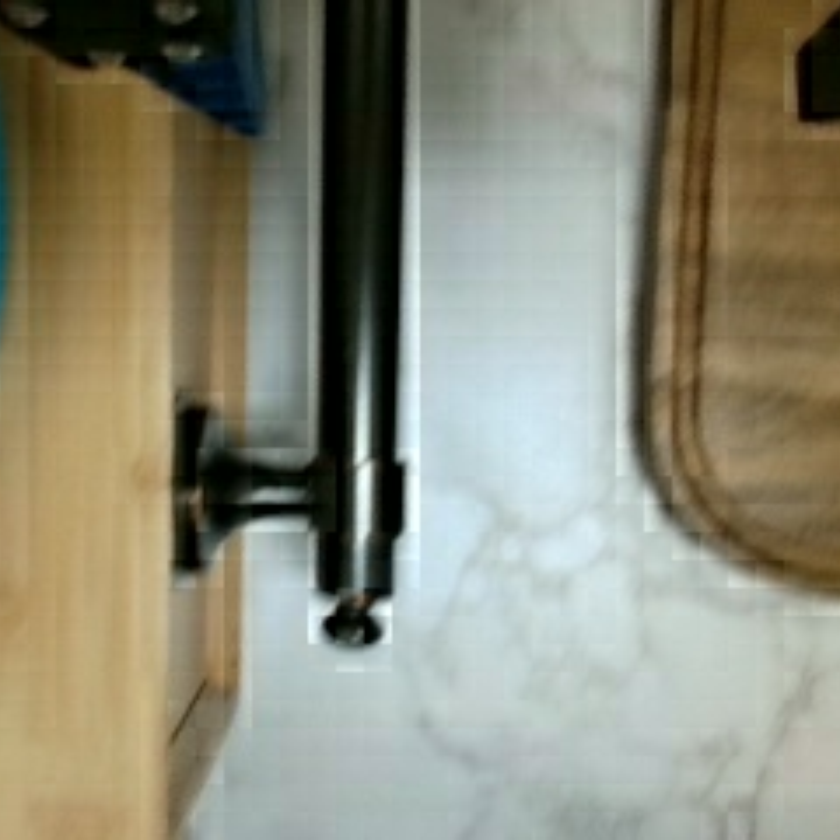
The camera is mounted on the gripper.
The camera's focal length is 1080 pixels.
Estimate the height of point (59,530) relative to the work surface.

13cm

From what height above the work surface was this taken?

36cm

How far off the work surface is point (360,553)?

9cm

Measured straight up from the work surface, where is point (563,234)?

0cm

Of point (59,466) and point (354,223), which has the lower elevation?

point (354,223)

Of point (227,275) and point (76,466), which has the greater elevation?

point (76,466)

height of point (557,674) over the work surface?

0cm

